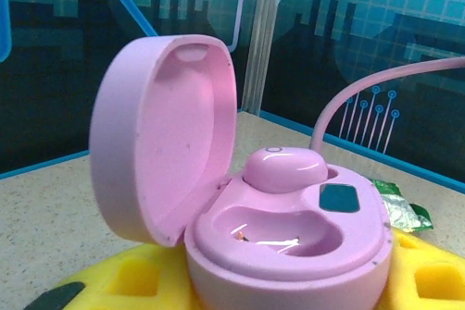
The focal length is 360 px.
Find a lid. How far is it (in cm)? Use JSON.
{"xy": [161, 140], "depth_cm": 7.2}
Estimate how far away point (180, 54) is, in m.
0.073
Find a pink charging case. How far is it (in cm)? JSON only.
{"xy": [284, 237], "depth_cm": 7.1}
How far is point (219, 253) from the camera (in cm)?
5.7
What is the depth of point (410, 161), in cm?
78.6
